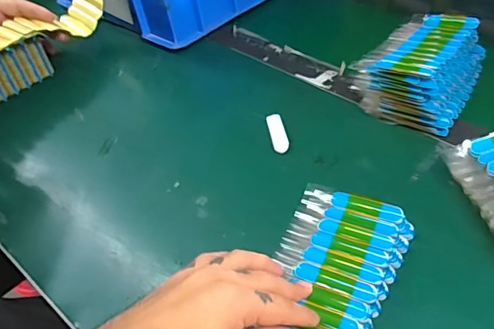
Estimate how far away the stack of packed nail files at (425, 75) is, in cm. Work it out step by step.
Opposite edges: (350, 68), (481, 68)
Physical size ≈ 14.8 cm
Apparent size = 481 - 350 = 131 px
Focal length ≈ 470 px
Depth = focal length * physical size / apparent size = 470 * 14.8 / 131 = 53.1 cm
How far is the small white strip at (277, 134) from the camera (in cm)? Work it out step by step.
Opposite edges: (272, 114), (283, 154)
Physical size ≈ 4.3 cm
Apparent size = sqrt((283 - 272)^2 + (154 - 114)^2) = 41 px
Depth = focal length * physical size / apparent size = 470 * 4.3 / 41 = 49.3 cm
